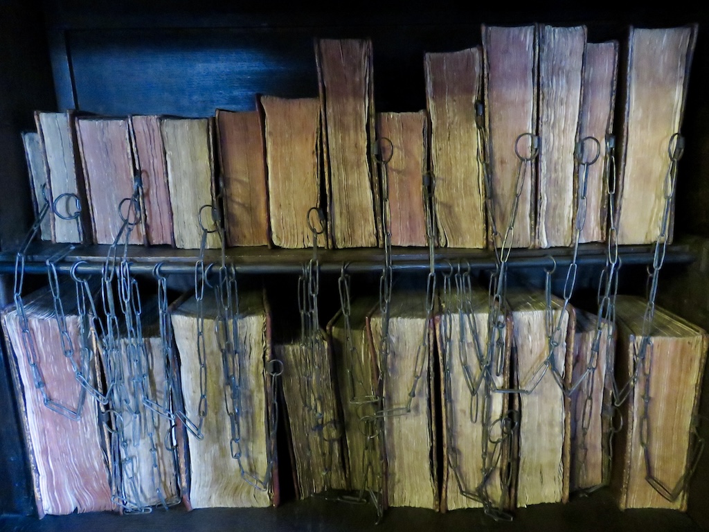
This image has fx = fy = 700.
[request] What's the depth of the cream colored book at column 215, row 419 in this frame, in cm? Number only.
[reply] 114.6
[request] What depth would a depth sensor at the camera report for the reddish brown book at column 509, row 126, in cm? Number only.
[reply] 105.3
[request] What's the depth of pixel column 655, row 153 in this frame, in cm? Number only.
[reply] 106.3
[request] What's the camera depth reading for the old book at column 558, row 131, in cm? Number only.
[reply] 105.6
[request] distance camera pixel column 81, row 3
[cm] Number only.
[reply] 123.1
